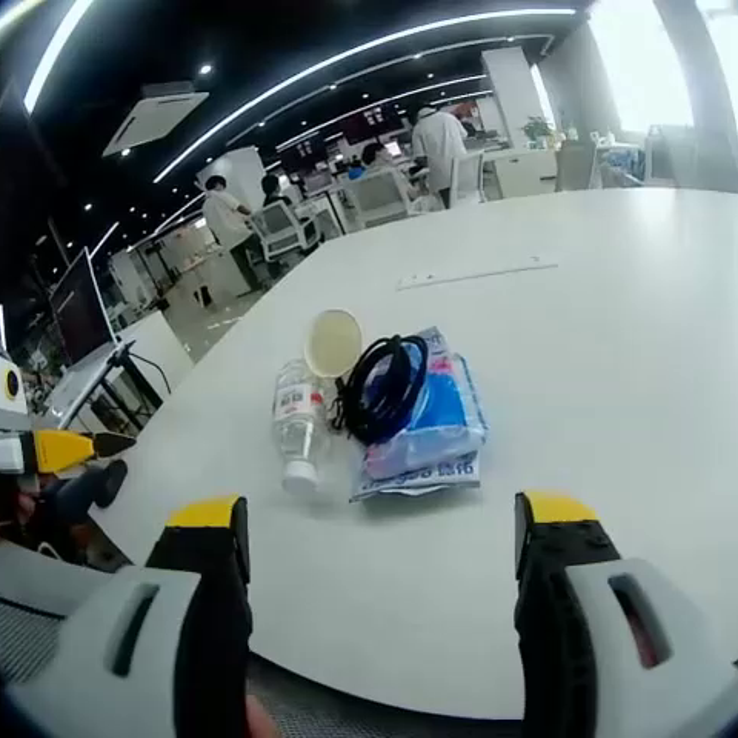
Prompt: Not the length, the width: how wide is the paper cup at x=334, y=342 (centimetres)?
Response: 6.5

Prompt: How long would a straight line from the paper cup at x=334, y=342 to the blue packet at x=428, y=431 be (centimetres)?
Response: 15.9

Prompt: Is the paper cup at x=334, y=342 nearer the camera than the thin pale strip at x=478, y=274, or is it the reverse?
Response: paper cup

